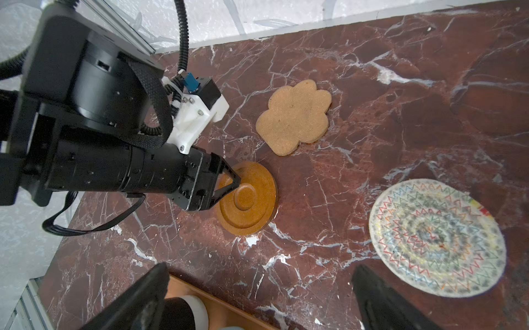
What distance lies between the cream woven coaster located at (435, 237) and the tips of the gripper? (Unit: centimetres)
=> roughly 20.6 cm
